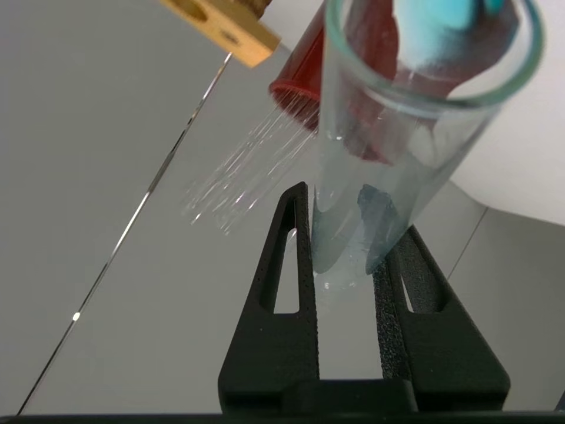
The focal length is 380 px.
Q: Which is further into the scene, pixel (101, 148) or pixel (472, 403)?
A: Pixel (101, 148), by depth.
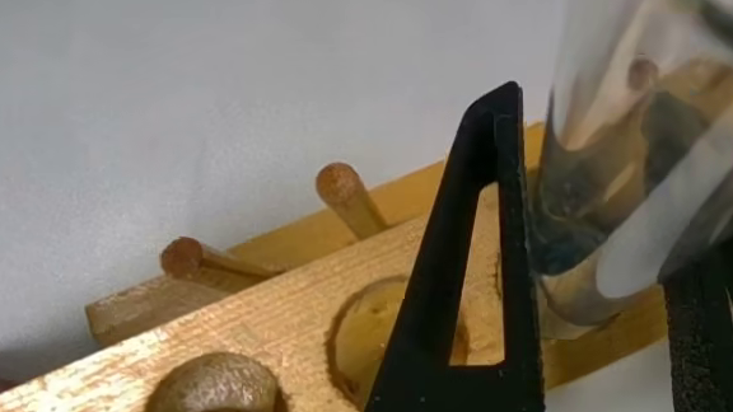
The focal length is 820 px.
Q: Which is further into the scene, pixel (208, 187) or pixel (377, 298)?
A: Pixel (208, 187), by depth.
